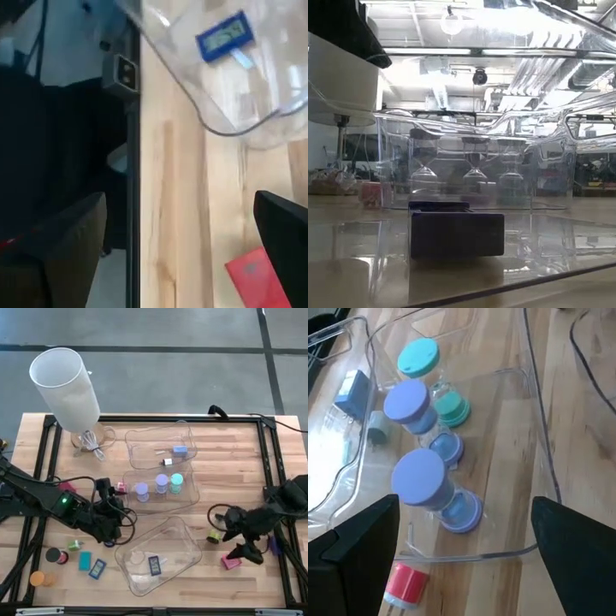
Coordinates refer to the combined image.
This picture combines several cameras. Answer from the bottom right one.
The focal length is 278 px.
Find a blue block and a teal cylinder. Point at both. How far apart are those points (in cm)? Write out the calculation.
Blue block: pixel (352, 391), depth ≈ 38.1 cm
Teal cylinder: pixel (419, 358), depth ≈ 26.6 cm
Offset across the image ≈ 10.2 cm
Depth offset = 38.1 - 26.6 = 11.5 cm
Distance = √(offset across the image² + depth offset²) = √(10.2² + 11.5²) = 15.4 cm
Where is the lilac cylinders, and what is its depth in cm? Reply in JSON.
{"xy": [420, 479], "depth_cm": 20.2}
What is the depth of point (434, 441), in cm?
29.6
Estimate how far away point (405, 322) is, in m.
0.490
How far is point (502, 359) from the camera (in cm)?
36.0
